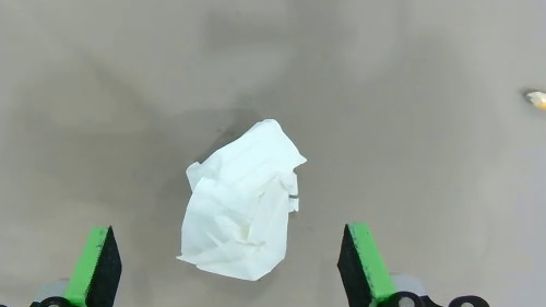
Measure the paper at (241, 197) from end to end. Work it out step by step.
Actual size ≈ 5.9 cm
Edges: (229, 276), (252, 127)
Size in the image = sqrt((252 - 229)^2 + (276 - 127)^2) = 151 px
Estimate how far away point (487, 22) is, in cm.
14.6
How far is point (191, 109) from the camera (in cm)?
16.9
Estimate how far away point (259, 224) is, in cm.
14.2
